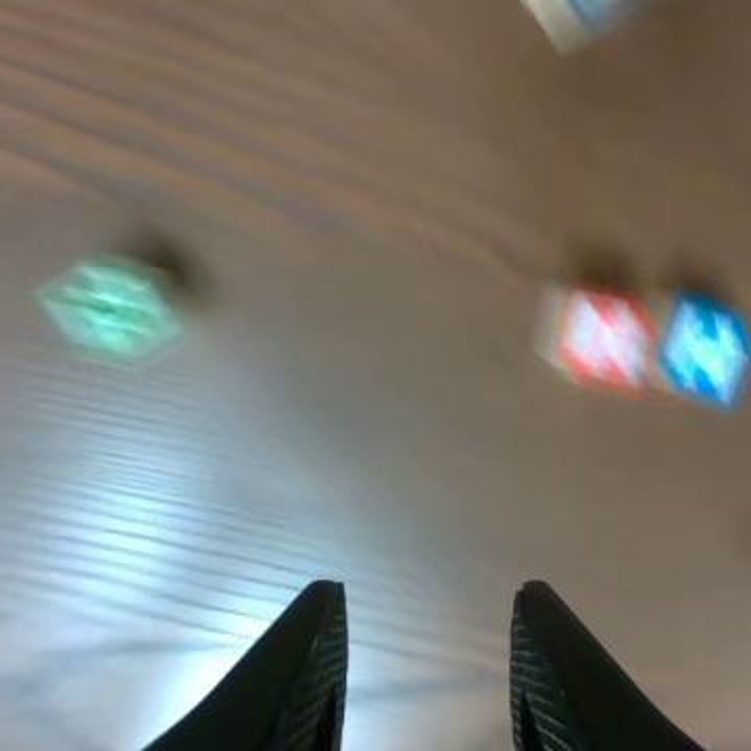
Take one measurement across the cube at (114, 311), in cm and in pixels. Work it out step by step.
True size ≈ 4.5 cm
Endpoints: (84, 262), (145, 359)
Size in the image = √((145 − 84)² + (359 − 262)²) = 115 px
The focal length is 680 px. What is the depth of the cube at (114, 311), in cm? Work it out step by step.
Depth = focal length × true size / size in the image = 680 × 4.5 / 115 = 26.6 cm
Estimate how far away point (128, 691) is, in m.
0.297
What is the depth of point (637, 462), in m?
0.303
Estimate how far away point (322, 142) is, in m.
0.272
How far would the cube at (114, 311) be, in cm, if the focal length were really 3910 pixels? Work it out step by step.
Depth = focal length × true size / size in the image = 3910 × 4.5 / 115 = 153.0 cm
